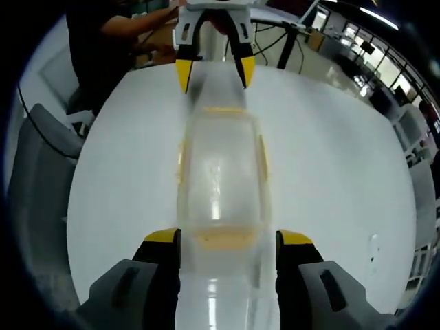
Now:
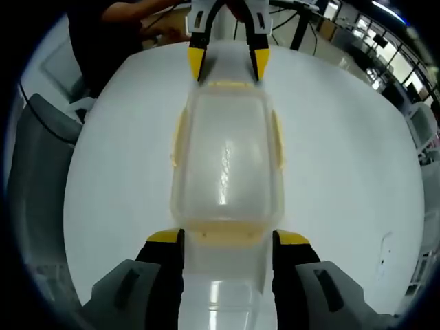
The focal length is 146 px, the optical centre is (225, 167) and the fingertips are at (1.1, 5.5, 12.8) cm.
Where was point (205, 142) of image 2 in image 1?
[201, 160]
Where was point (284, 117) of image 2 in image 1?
[272, 132]
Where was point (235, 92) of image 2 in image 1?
[227, 117]
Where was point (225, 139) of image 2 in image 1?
[218, 155]
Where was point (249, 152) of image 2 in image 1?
[240, 167]
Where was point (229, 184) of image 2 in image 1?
[222, 196]
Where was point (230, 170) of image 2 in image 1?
[223, 183]
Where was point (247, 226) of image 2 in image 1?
[240, 229]
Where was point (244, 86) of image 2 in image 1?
[235, 112]
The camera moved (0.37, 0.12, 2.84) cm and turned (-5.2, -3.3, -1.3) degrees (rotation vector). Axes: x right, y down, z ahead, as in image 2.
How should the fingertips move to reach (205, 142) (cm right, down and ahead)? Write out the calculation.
Same point in image 1: (201, 160)
Lens distortion: small
With the camera's turn undone = (201, 160) rotated by (5.2, 3.3, 1.3) degrees = (210, 146)
Parallax in x = 210 − 205 = 5 px, too small to triangulate
Estimated depth ≈ 15.9 cm
Right of the camera = (x − centre x) × depth ÷ focal length = (205 − 225) × 15.9 ÷ 146 = -2.2 cm
Down from the camera = (y − centre y) × depth ÷ focal length = (142 − 167) × 15.9 ÷ 146 = -2.7 cm
Offset = (right, down, depth) − fingertips = (-2.2, -2.7, 15.9) − (1.1, 5.5, 12.8) = (-3.3, -8.2, 3.1) cm
Between the fingers? no
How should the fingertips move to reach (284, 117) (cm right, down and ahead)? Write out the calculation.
Same point in image 1: (272, 132)
Lens distortion: small
With the camera's turn undone = (272, 132) rotated by (5.2, 3.3, 1.3) degrees = (284, 118)
Parallax in y = 118 − 117 = 1 px, too small to triangulate
Estimated depth ≈ 17.4 cm
Right of the camera ≈ 7.8 cm
Down from the camera ≈ -6.5 cm
Offset = (right, down, depth) − fingertips = (7.8, -6.5, 17.4) − (1.1, 5.5, 12.8) = (6.7, -12.0, 4.6) cm
Between the fingers? no
